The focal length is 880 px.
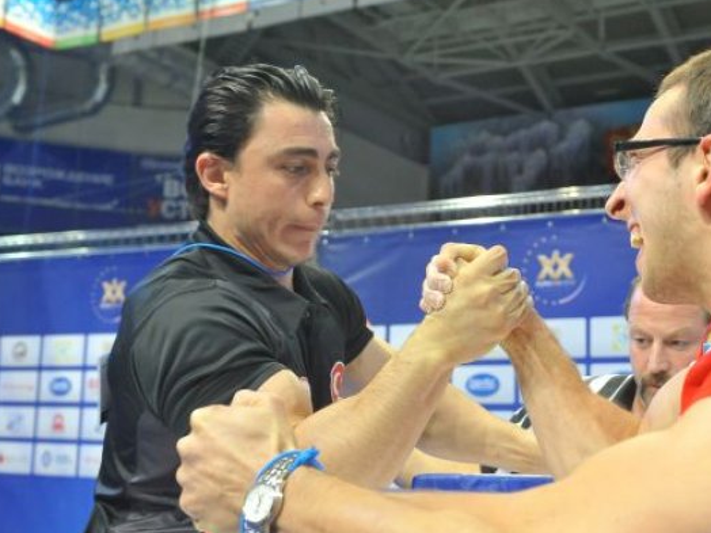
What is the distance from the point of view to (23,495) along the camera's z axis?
19.9 feet

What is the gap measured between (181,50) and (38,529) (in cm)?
631

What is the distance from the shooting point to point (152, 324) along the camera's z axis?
1644mm

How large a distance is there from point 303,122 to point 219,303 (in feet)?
1.89

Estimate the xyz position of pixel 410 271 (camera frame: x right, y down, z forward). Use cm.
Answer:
(30, 3, 470)

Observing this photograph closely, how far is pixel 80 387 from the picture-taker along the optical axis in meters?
5.97

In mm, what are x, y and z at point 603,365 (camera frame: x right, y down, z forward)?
(1177, 471, 4096)

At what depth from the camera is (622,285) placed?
13.5 feet

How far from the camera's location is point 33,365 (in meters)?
6.23

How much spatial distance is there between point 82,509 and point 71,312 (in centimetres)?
128

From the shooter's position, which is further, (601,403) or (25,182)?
(25,182)

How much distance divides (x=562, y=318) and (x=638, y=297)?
1437mm

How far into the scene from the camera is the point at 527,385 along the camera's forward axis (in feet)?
5.24

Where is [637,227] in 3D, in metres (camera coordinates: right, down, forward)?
(0.39, -0.06, 1.20)

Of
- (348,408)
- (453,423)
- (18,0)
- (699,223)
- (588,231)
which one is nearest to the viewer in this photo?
(699,223)

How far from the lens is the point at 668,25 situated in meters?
10.9

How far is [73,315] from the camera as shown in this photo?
6.07 m

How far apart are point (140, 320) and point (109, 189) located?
9.79 m

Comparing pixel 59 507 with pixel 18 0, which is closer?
pixel 59 507

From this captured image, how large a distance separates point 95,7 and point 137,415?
9080mm

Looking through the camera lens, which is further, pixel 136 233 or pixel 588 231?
pixel 136 233

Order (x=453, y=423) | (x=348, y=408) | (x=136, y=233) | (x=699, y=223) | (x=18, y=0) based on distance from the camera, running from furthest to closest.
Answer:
(x=18, y=0), (x=136, y=233), (x=453, y=423), (x=348, y=408), (x=699, y=223)

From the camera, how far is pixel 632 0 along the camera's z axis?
10192 mm
